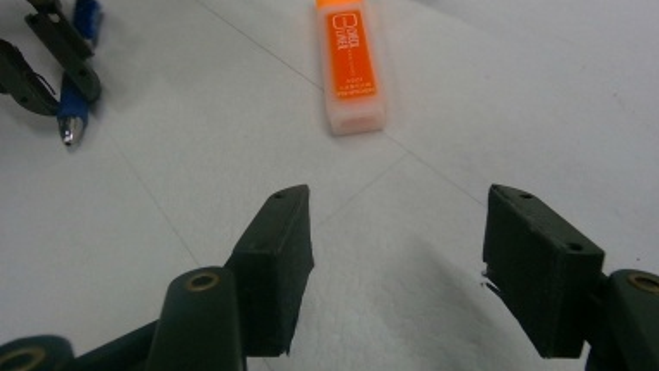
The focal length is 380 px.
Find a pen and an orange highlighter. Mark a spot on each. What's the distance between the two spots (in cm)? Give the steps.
Pen: at (75, 116), depth ≈ 18.1 cm
Orange highlighter: at (349, 68), depth ≈ 17.0 cm
Offset across the image ≈ 13.6 cm
Depth offset = 18.1 - 17.0 = 1.1 cm
Distance = √(offset across the image² + depth offset²) = √(13.6² + 1.1²) = 13.6 cm
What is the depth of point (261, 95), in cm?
19.0
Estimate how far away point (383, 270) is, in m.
0.132
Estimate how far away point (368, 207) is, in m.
0.147
